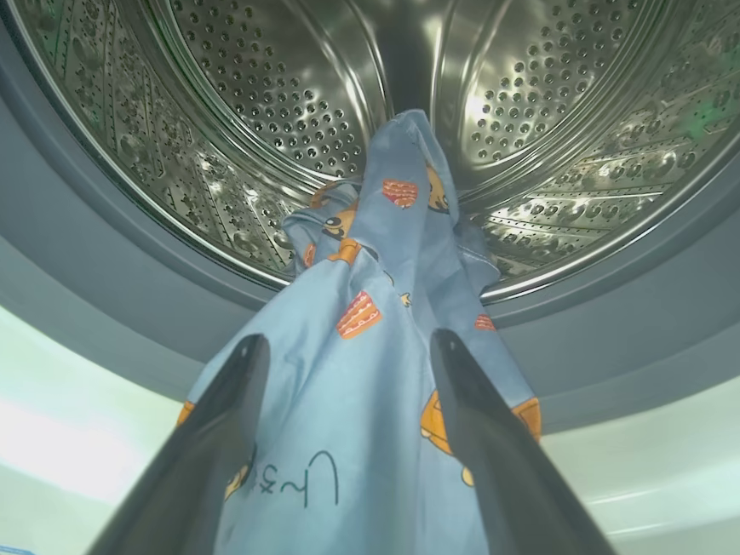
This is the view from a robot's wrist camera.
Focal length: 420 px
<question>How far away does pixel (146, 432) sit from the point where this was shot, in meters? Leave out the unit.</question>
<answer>0.187</answer>
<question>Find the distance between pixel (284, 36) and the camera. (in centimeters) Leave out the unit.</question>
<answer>40.4</answer>
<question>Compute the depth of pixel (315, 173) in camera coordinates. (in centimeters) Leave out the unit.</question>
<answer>47.3</answer>
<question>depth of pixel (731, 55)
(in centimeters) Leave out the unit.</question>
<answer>28.5</answer>
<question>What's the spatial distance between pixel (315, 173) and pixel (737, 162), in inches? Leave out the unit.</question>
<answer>15.0</answer>
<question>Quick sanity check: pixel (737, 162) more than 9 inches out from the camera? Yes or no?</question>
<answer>No.</answer>
